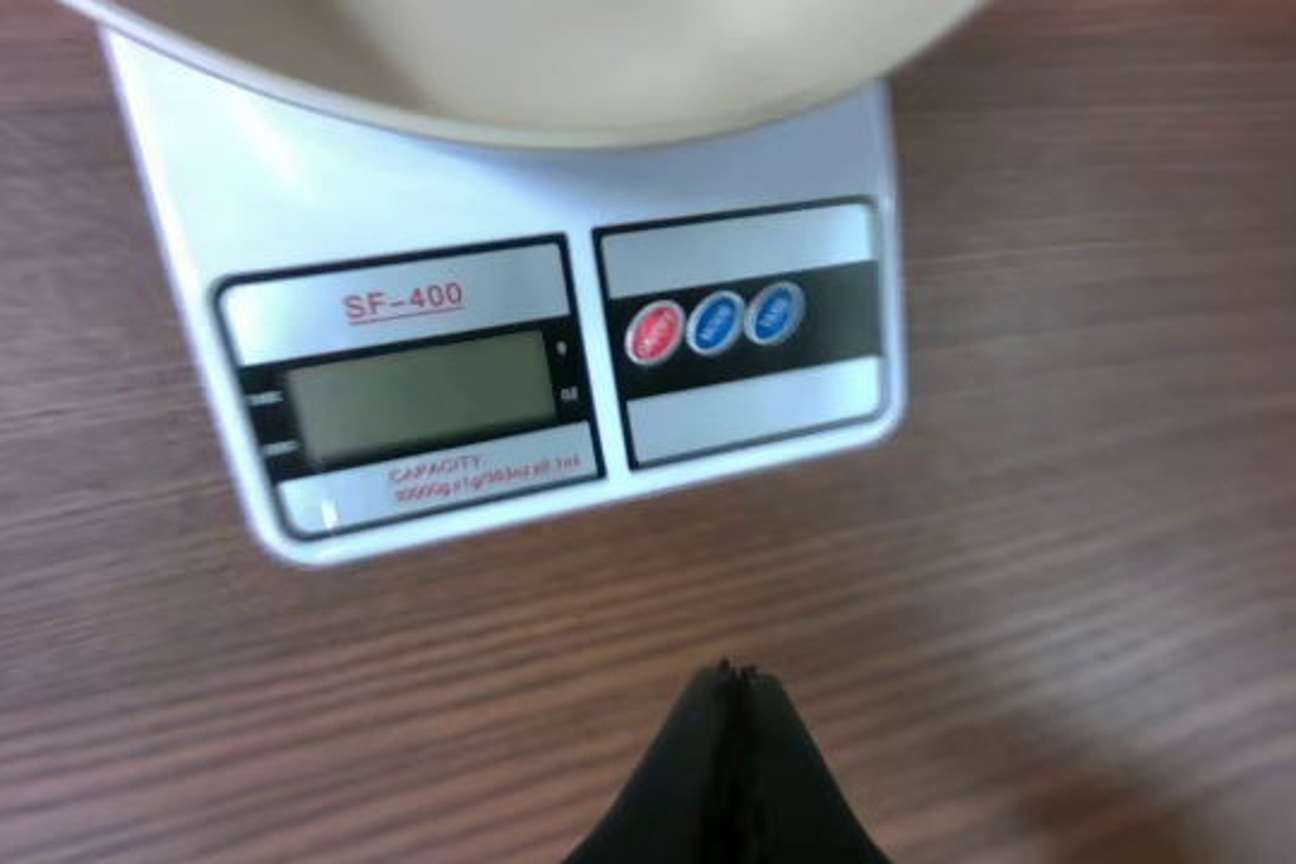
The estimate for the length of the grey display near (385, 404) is 51 millimetres.
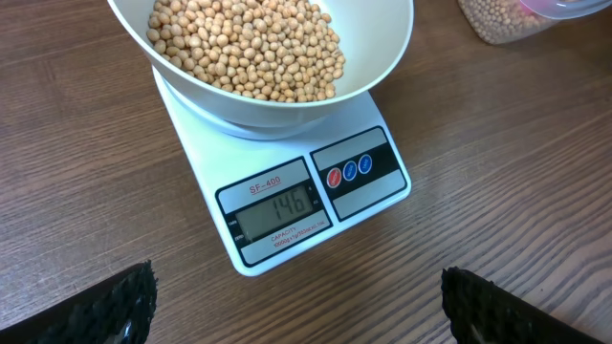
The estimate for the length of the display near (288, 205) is 50 millimetres.
